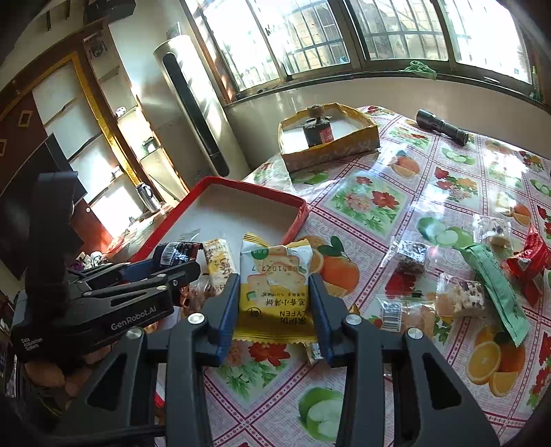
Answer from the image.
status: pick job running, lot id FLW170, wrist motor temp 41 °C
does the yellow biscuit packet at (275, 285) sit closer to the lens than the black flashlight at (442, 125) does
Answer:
yes
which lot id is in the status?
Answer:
Lot FLW170
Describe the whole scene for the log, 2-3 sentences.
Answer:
A black gripper is holding a clear-and-yellow snack packet above a table with a patterned cloth. A red-rimmed white tray with some packets in it is on the left, and more wrapped snacks and a yellow-edged open box are on the table. Behind it are a pale wall and a row of windows, with another black robot gripper at the left.
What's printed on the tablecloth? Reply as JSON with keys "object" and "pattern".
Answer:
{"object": "tablecloth", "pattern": "fruit, red flowers and green leaves on a pale background"}
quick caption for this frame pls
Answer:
A robot gripper holds up a yellow snack packet over a table scattered with wrapped snacks.
